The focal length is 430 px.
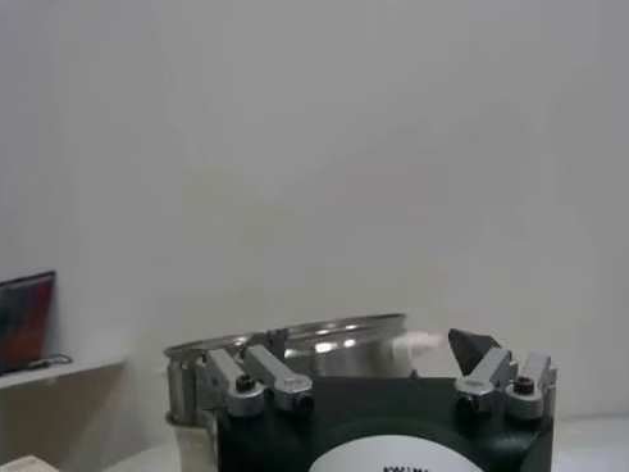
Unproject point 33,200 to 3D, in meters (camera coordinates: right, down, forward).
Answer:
(-0.770, -0.097, 1.235)

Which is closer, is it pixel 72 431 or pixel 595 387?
pixel 595 387

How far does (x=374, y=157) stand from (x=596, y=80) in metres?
0.39

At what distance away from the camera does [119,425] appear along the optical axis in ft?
3.50

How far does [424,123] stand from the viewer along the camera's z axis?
0.77 meters

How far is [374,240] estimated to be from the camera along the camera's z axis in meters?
0.80

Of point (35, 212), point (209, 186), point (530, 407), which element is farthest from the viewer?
point (35, 212)

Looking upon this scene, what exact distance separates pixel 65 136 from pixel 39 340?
544mm

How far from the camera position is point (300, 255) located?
2.851 feet

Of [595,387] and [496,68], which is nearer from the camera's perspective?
[595,387]

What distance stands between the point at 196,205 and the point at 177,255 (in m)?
0.12

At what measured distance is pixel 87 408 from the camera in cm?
111.8

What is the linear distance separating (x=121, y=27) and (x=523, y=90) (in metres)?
1.00

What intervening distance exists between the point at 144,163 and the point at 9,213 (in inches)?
19.96

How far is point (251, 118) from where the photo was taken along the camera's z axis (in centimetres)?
93.5

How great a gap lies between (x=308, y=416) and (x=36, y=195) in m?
1.34

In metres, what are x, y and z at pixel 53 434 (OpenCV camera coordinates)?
(-0.686, 0.522, 1.168)

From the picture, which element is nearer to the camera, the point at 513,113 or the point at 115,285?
the point at 513,113

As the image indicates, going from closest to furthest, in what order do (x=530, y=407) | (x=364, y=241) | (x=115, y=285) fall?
(x=530, y=407) → (x=364, y=241) → (x=115, y=285)

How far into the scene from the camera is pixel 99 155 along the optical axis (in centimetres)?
113.8

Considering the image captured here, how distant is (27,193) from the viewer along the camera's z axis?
1.25 m

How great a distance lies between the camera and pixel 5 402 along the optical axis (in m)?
1.27

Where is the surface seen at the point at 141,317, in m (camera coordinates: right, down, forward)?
(-0.411, 0.195, 1.050)
